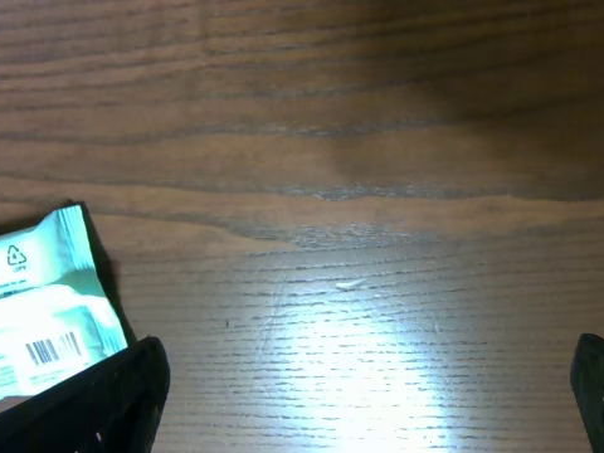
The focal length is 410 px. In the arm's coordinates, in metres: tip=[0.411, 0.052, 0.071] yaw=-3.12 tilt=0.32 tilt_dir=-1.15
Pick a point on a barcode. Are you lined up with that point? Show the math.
Barcode: pixel (52, 350)
Spot straight below the gripper: (387, 281)
Error right in the image ~ -0.151 m
Error up in the image ~ -0.036 m
Image right, in the arm's axes = (cos(yaw), sin(yaw)) = (cos(-3.12), sin(-3.12)) = (-1.000, -0.022)
Image up, in the arm's axes = (-sin(yaw), cos(yaw)) = (0.022, -1.000)
Move = error right * image right + error up * image up = -0.151 * (-1.000, -0.022) + (-0.036) * (0.022, -1.000) = (0.150, 0.039) m
Target = tip + move = (0.411, 0.052) + (0.150, 0.039) = (0.561, 0.091) m
Distance to move = sqrt(0.150**2 + 0.039**2) = 0.155 m
Lined up (within 0.02 m)? 0.155 >= 0.02, so no
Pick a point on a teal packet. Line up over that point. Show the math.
Teal packet: pixel (43, 327)
Spot straight below the gripper: (387, 281)
Error right in the image ~ -0.153 m
Error up in the image ~ -0.025 m
Image right, in the arm's axes = (cos(yaw), sin(yaw)) = (cos(-3.12), sin(-3.12)) = (-1.000, -0.022)
Image up, in the arm's axes = (-sin(yaw), cos(yaw)) = (0.022, -1.000)
Move = error right * image right + error up * image up = -0.153 * (-1.000, -0.022) + (-0.025) * (0.022, -1.000) = (0.152, 0.028) m
Target = tip + move = (0.411, 0.052) + (0.152, 0.028) = (0.563, 0.080) m
Distance to move = sqrt(0.152**2 + 0.028**2) = 0.155 m
Lined up already (within 0.02 m)? 0.155 >= 0.02, so no
